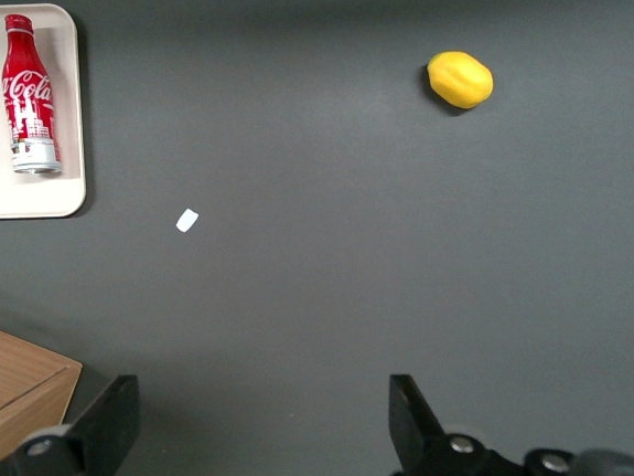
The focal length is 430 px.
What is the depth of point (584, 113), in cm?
54.0
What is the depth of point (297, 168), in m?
0.55
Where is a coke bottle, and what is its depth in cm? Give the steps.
Pixel: (24, 76)
Endpoints: (17, 14), (37, 172)
Apparent size = sqrt((37 - 17)^2 + (172 - 14)^2) = 159 px
Real size: about 19.0 cm
Distance = focal length * real size / apparent size = 430 * 19.0 / 159 = 51.4 cm
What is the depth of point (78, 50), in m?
0.55
